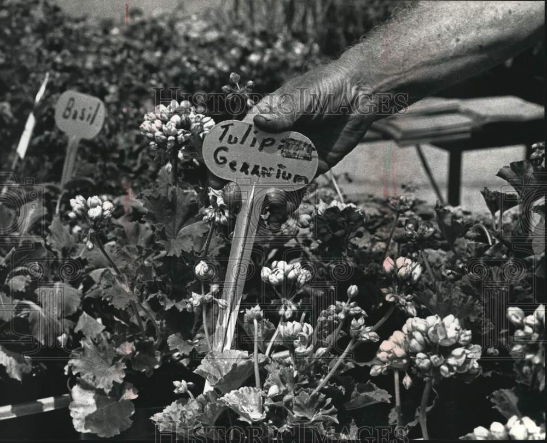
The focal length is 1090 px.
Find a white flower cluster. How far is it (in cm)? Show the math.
Pixel: (441, 347)
Edge pixels: (403, 326), (480, 368)
Size in the image = sqrt((480 - 403)^2 + (368 - 326)^2) = 88 px
Physical size: about 5.6 cm
Distance from the camera = focal length * physical size / size in the image = 1090 * 5.6 / 88 = 69.4 cm
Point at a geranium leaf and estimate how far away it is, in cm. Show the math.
Pixel: (227, 368)
Edge pixels: (196, 373), (265, 359)
Size in the image = sqrt((265 - 196)^2 + (373 - 359)^2) = 70 px
Physical size: about 4.9 cm
Distance from the camera = focal length * physical size / size in the image = 1090 * 4.9 / 70 = 76.3 cm
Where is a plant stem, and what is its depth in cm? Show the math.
Pixel: (132, 301)
Edge pixels: (94, 234), (158, 344)
Size in the image = sqrt((158 - 94)^2 + (344 - 234)^2) = 127 px
Physical size: about 9.8 cm
Distance from the camera = focal length * physical size / size in the image = 1090 * 9.8 / 127 = 84.1 cm
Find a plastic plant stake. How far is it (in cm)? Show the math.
Pixel: (253, 181)
Edge pixels: (220, 349), (264, 133)
Size in the image = sqrt((264 - 220)^2 + (349 - 133)^2) = 220 px
Physical size: about 15.9 cm
Distance from the camera = focal length * physical size / size in the image = 1090 * 15.9 / 220 = 78.8 cm
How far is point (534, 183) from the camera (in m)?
0.783
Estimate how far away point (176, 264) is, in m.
0.859
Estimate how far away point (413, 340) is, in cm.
69.9
